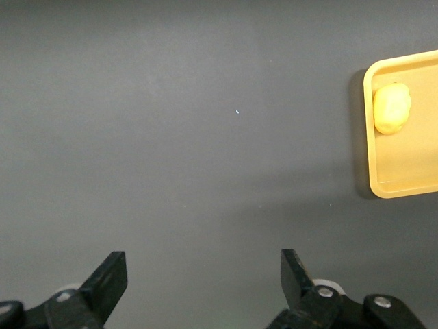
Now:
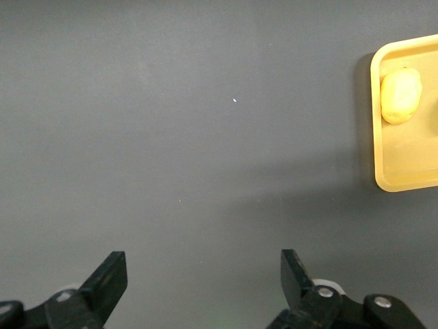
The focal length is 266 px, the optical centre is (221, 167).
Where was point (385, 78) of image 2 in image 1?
[377, 92]
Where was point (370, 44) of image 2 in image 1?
[363, 61]
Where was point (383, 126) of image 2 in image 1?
[376, 136]
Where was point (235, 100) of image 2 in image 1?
[237, 112]
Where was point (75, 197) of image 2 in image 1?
[86, 202]
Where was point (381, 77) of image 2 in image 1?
[373, 91]
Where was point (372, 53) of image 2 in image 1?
[365, 69]
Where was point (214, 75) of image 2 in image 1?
[218, 88]
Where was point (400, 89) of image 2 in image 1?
[391, 102]
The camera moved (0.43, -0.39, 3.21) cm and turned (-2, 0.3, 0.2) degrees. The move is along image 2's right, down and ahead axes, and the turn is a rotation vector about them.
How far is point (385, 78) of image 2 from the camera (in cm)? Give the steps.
Same point in image 1: (377, 92)
Lens distortion: small
With the camera's turn undone = (377, 92) rotated by (2, -0.3, -0.2) degrees = (376, 82)
Disparity in x = 376 - 385 = -9 px, too small to triangulate
Estimated depth ~ 45.2 cm
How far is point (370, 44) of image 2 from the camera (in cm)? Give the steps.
Same point in image 1: (363, 61)
Lens distortion: small
With the camera's turn undone = (363, 61) rotated by (2, -0.3, -0.2) degrees = (363, 50)
Disparity in x = 363 - 370 = -7 px, too small to triangulate
Estimated depth ~ 46.6 cm
